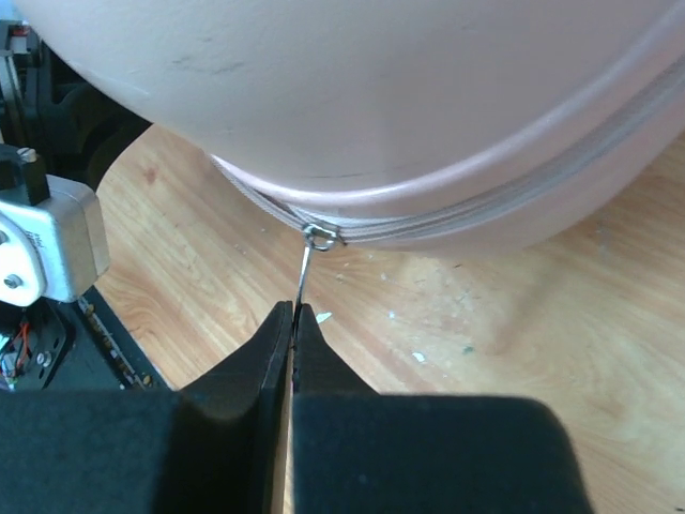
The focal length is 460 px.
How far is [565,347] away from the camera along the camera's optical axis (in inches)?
8.17

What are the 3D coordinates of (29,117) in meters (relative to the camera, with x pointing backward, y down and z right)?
(-0.174, -0.056, -0.125)

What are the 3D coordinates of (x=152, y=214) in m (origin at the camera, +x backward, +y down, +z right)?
(-0.375, -0.035, -0.159)

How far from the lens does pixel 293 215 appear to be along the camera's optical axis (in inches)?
6.00

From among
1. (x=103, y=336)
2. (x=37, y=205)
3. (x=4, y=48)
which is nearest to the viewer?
(x=37, y=205)

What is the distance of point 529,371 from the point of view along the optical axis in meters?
0.213

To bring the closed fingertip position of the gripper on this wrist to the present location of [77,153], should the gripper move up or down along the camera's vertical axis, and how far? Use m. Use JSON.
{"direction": "up", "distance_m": 0.064}

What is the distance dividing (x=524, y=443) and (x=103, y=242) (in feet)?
0.566

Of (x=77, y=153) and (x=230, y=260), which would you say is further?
(x=230, y=260)

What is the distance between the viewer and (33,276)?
0.503 feet

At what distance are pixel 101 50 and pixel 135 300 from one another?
1.022ft

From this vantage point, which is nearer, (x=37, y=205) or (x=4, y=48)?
(x=37, y=205)

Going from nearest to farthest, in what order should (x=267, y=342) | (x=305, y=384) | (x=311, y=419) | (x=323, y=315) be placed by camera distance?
(x=311, y=419)
(x=305, y=384)
(x=267, y=342)
(x=323, y=315)

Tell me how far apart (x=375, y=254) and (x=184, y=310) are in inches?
6.32

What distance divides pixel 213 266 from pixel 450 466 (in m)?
0.314

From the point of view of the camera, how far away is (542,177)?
117 mm

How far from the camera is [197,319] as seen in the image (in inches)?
12.95

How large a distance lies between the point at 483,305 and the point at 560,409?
0.055 metres

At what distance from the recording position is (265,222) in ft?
1.011

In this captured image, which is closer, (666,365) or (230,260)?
(666,365)

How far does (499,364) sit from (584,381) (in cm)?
3.5

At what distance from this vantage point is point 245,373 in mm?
86

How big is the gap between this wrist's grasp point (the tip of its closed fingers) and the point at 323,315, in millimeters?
126

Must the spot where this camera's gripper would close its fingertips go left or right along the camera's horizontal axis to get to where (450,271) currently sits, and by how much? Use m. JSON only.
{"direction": "right", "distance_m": 0.071}

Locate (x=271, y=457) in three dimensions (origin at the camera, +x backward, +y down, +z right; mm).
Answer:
(-49, 21, -8)

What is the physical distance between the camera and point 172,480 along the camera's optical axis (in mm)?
33

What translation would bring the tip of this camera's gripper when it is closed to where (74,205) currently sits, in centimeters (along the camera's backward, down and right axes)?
(-0.4, -3.7, -7.7)
